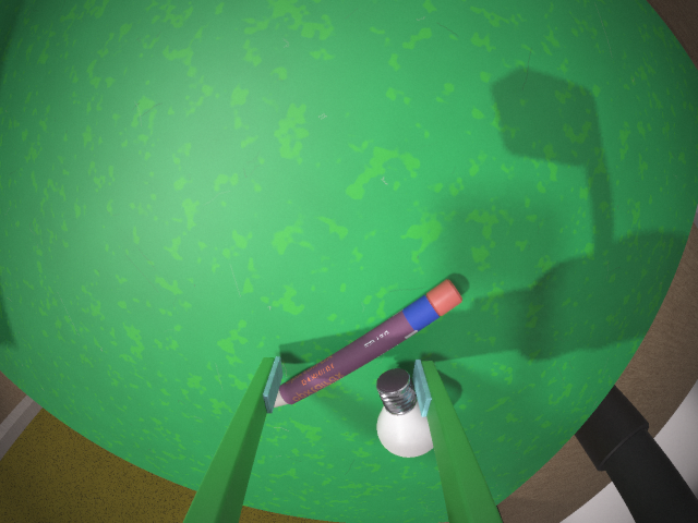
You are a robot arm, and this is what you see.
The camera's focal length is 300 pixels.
Quick one: the spot at (538, 382) or the bulb near (401, 416), which is farther out from the camera?
1: the spot at (538, 382) 2: the bulb near (401, 416)
=> 1
Compute the norm of the vector from the marker near (371, 343) to the bulb near (401, 416).
1: 40 mm 2: 12 mm 3: 22 mm 4: 73 mm
=> 1
Where along the depth axis is the marker near (371, 343), counting from the camera?
1: 27 mm 2: 59 mm 3: 13 mm 4: 128 mm
=> 4
